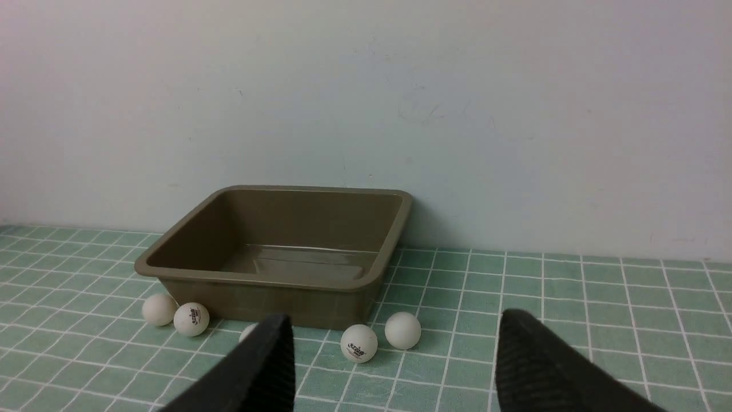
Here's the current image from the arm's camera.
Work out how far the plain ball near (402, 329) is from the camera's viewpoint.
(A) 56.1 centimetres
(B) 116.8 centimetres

A

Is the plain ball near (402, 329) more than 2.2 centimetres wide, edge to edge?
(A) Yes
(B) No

A

